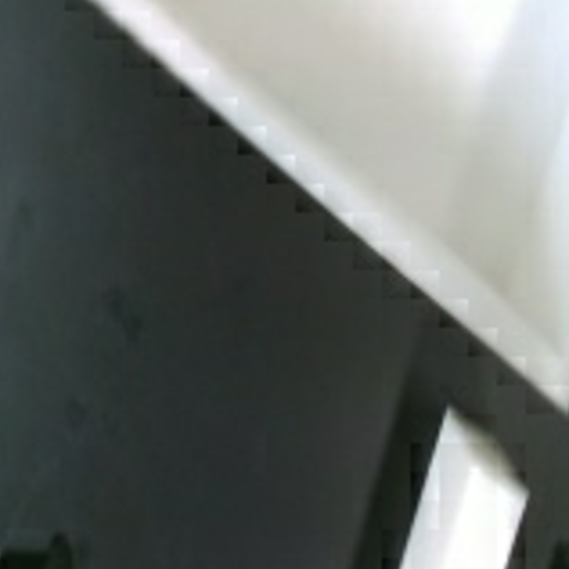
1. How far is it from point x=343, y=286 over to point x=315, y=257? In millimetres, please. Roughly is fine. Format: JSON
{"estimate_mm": 13}
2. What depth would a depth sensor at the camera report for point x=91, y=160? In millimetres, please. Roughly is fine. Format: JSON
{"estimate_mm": 210}
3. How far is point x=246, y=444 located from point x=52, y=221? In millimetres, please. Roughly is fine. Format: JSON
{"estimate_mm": 89}
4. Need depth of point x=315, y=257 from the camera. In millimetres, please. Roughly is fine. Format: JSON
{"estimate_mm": 219}
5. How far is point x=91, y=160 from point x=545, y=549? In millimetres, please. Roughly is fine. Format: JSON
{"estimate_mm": 202}
